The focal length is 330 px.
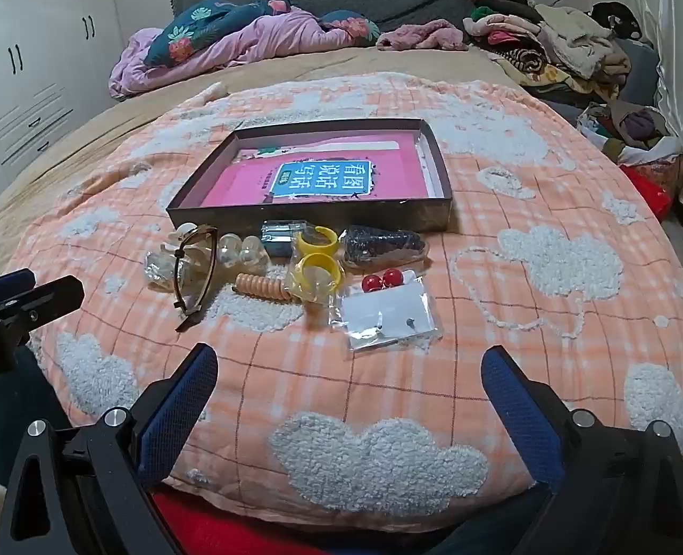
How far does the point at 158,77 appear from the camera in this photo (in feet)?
4.105

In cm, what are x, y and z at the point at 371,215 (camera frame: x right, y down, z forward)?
(2.8, -5.8, 30.3)

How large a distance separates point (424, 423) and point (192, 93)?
1.275m

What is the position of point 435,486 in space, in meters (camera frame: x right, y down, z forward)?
(0.064, 0.147, 0.188)

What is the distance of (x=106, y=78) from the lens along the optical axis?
1824 millimetres

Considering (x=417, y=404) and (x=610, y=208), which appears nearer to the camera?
(x=417, y=404)

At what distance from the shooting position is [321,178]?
391mm

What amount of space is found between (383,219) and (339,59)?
3.644 ft

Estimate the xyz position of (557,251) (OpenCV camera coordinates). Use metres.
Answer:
(0.218, -0.023, 0.278)

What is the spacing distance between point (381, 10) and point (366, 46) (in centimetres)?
52.6

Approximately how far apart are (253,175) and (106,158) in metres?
0.536

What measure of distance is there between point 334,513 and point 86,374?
0.882ft

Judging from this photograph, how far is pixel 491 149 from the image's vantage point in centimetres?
43.6

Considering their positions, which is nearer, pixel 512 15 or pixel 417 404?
pixel 417 404

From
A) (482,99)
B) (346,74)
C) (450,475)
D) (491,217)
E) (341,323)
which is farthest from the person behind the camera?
(346,74)

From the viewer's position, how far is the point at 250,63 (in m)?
1.294

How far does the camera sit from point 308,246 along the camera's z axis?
26.8 cm

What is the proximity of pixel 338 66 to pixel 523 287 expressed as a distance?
3.516 ft

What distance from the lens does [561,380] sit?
20.2 cm

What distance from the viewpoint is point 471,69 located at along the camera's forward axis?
87.6 centimetres

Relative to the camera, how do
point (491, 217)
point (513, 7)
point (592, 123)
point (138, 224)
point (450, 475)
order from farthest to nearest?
point (513, 7)
point (592, 123)
point (138, 224)
point (491, 217)
point (450, 475)

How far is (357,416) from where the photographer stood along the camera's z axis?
0.209 m

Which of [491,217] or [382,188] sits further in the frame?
[382,188]
